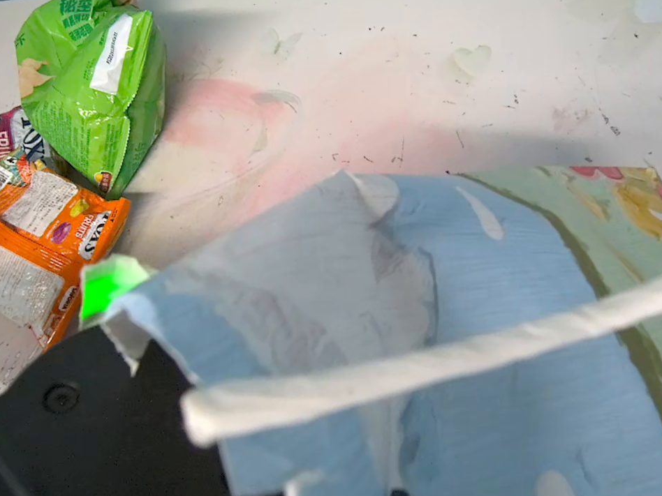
Operator: Measure the width of the green packet near (x=88, y=42) from the image. (Unit: m)
Robot: around 0.153 metres
Operator: What's the depth of the fruit packet near (x=41, y=228) in this frame, in m?
Robot: around 0.391 metres
Operator: Say how far the green packet near (x=88, y=42) is from the fruit packet near (x=41, y=228). (Unit: m)
Robot: around 0.151 metres
